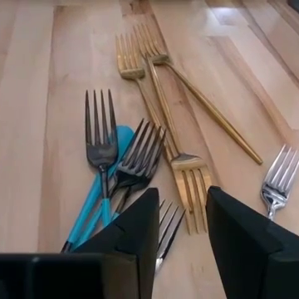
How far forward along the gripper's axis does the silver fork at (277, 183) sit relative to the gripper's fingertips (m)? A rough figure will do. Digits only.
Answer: 0.10
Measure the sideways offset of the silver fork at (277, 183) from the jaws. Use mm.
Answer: 86 right
